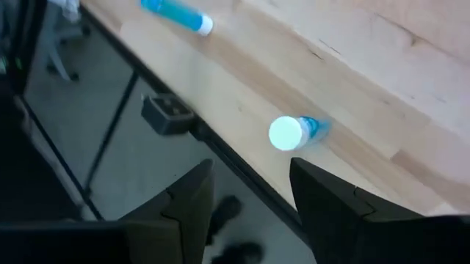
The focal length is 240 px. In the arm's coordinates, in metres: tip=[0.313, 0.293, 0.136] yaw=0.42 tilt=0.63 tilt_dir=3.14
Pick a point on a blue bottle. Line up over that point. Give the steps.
Blue bottle: pixel (291, 132)
Where the gripper would land: (295, 150)
Offset right in the picture: about -0.003 m
Offset up in the picture: about 0.012 m
Picture right, in the arm's axes = (cos(yaw), sin(yaw)) = (cos(0.42), sin(0.42)) = (0.913, 0.408)
Picture up, in the arm's axes = (-sin(yaw), cos(yaw)) = (-0.408, 0.913)
Move = offset right * picture right + offset up * picture up = -0.003 * (0.913, 0.408) + 0.012 * (-0.408, 0.913) = (-0.008, 0.010) m
New position = tip + move = (0.313, 0.293) + (-0.008, 0.010) = (0.305, 0.303) m
Length of the move = sqrt((-0.008)^2 + 0.010^2) = 0.013 m
Lined up to begin with (within 0.02 m)? 0.013 < 0.02, so yes
